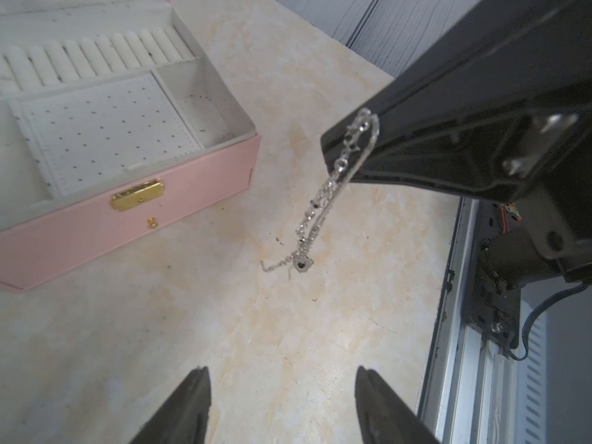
what in-plane offset gets the end effector aligned with the open pink jewelry box at (73, 238) in the wrist cam view
1: left 147 mm and up 4 mm
2: right 147 mm and up 4 mm
-> 1
How deep is the open pink jewelry box at (73, 238) relative to the fingertips, in the gripper's pointing direction?
1: 98 mm
2: 20 mm
3: 9 mm
4: 45 mm
-> 1
